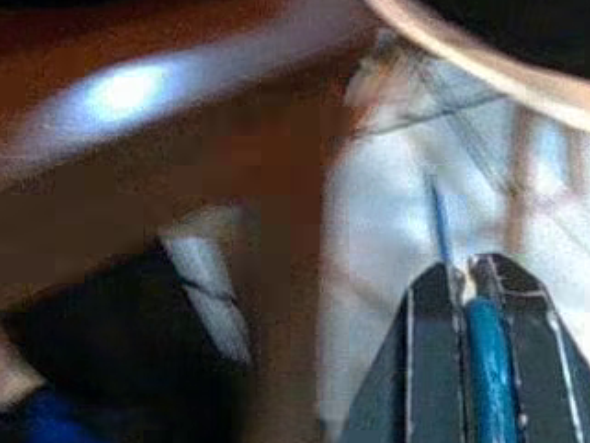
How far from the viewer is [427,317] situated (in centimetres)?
9.0

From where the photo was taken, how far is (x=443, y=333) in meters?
0.086

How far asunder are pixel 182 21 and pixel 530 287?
23.5 cm

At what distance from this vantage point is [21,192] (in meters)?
0.255

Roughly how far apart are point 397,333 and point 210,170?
0.224 metres

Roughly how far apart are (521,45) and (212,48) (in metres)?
0.577

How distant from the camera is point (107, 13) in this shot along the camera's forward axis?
30.0 centimetres

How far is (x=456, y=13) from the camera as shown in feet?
2.638

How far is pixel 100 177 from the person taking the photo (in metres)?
0.274

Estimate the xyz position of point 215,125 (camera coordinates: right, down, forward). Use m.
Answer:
(-0.029, -0.037, 0.291)

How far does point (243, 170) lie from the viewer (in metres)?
0.321

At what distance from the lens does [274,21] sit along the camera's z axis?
30.4 centimetres

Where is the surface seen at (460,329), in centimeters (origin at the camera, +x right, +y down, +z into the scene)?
(1.9, 1.3, 8.7)

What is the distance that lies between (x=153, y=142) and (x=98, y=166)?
0.068ft

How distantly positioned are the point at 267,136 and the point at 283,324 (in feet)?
0.474

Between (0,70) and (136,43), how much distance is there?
4.7 cm

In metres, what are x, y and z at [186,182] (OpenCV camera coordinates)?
(-0.041, -0.016, 0.304)

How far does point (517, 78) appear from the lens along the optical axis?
30.22 inches
